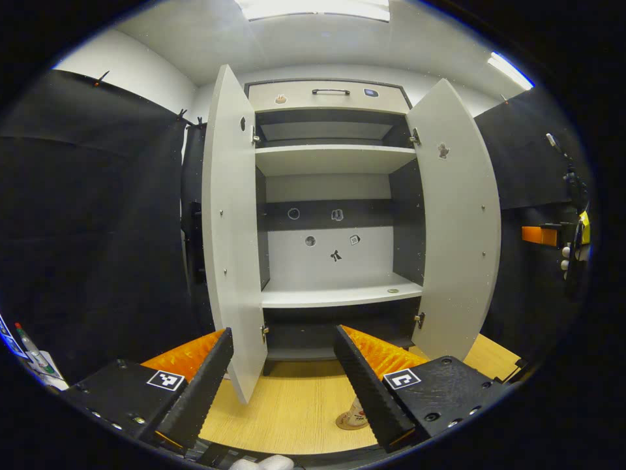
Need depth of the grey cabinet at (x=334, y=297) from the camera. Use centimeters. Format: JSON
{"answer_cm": 53.8}

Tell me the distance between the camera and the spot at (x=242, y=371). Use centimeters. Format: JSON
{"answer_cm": 29.8}

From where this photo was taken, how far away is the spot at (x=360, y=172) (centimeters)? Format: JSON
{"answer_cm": 73.8}

